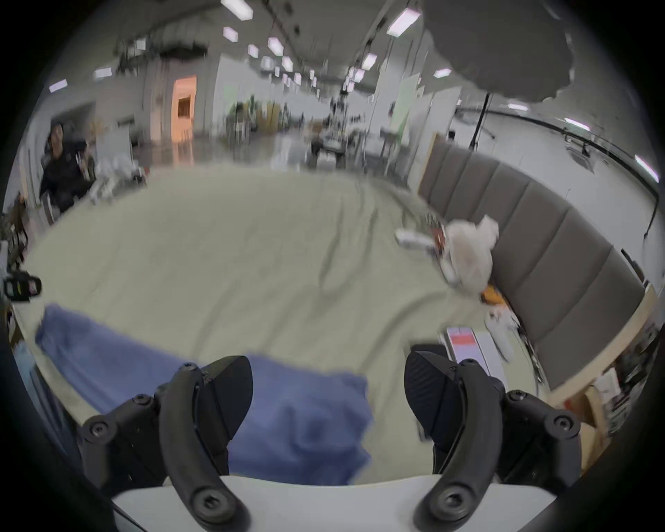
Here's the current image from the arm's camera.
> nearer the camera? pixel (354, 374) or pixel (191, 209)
pixel (354, 374)
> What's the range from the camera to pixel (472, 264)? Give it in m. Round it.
0.42
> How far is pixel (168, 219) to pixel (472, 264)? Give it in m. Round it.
0.83
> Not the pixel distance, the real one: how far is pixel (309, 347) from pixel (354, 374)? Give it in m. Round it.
0.08
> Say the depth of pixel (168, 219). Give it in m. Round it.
0.43
